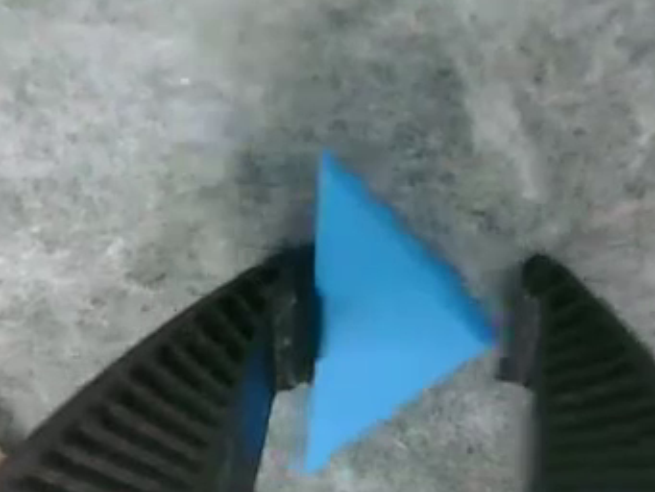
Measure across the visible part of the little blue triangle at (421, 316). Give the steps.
Physical size ≈ 2.4 cm
Edge pixels: (318, 312), (489, 319)
Size in pixels = √((489 - 318)² + (319 - 312)²) = 171 px
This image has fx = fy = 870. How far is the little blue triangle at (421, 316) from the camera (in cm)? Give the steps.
Distance from the camera = focal length · physical size / size in pixels = 870 · 2.4 / 171 = 12.2 cm
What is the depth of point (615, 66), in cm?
11.0
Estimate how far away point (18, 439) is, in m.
0.137
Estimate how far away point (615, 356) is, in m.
0.102
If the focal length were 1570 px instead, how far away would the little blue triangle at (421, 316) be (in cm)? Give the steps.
Distance from the camera = focal length · physical size / size in pixels = 1570 · 2.4 / 171 = 22.0 cm
